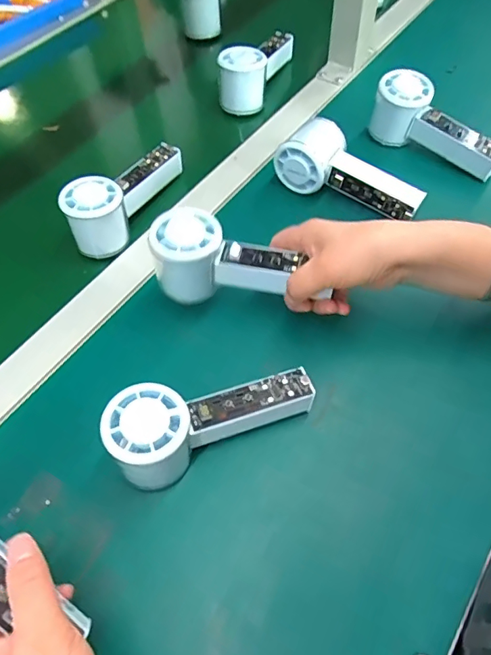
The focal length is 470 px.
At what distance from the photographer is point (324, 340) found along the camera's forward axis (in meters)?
0.41

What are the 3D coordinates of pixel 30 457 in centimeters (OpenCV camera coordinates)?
(-16.6, 10.1, 36.7)

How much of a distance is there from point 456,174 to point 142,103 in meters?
0.67

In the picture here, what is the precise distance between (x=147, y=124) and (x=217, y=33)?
1.181 ft

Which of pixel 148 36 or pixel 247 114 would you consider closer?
pixel 247 114

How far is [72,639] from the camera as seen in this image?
0.774 ft

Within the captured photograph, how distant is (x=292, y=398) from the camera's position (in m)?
0.35

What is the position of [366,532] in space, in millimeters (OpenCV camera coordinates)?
(84, 143, 330)

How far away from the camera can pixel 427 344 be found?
41.3cm

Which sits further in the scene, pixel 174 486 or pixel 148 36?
pixel 148 36

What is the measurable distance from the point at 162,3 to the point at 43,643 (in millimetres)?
1152

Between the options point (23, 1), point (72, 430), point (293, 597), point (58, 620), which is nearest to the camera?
point (58, 620)

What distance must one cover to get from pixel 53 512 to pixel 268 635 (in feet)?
0.56

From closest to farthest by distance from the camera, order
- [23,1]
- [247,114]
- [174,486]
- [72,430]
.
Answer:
1. [174,486]
2. [72,430]
3. [247,114]
4. [23,1]

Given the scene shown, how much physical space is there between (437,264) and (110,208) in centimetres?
28.4

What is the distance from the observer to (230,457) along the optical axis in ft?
1.14

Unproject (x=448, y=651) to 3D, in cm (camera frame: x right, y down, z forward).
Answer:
(12.5, 20.0, 29.2)

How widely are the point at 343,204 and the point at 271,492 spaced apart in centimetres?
30.0

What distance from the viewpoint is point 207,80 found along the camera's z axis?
71.0 cm

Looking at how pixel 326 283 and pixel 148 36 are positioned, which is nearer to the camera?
pixel 326 283

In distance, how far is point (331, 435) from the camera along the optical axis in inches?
14.40

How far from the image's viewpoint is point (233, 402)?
342 millimetres

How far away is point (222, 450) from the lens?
0.35 metres
